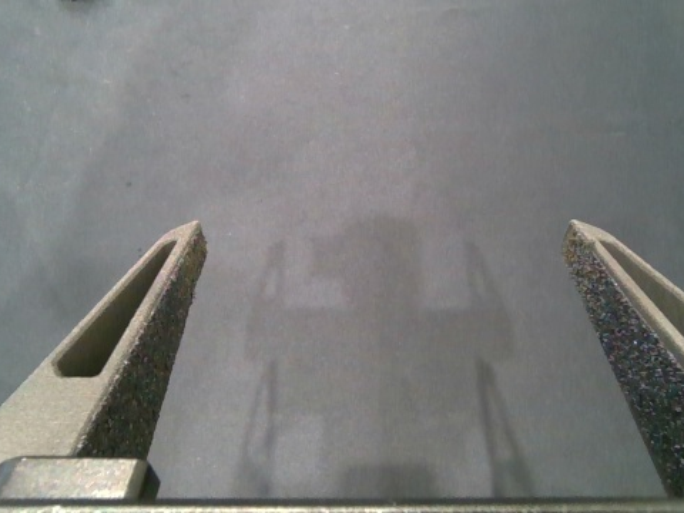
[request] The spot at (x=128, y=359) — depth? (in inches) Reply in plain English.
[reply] The range from the camera to the spot at (x=128, y=359) is 3.2 in.
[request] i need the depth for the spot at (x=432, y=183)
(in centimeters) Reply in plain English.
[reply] In camera coordinates, the spot at (x=432, y=183) has a depth of 26.6 cm.
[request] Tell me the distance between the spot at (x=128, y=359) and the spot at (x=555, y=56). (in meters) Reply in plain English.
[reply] A string stretched from the spot at (x=128, y=359) to the spot at (x=555, y=56) would measure 0.322 m.
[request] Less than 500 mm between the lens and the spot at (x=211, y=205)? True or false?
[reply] true
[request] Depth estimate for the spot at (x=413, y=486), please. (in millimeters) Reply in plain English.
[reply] In camera coordinates, the spot at (x=413, y=486) has a depth of 204 mm.
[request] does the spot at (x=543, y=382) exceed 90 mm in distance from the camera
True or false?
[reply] true
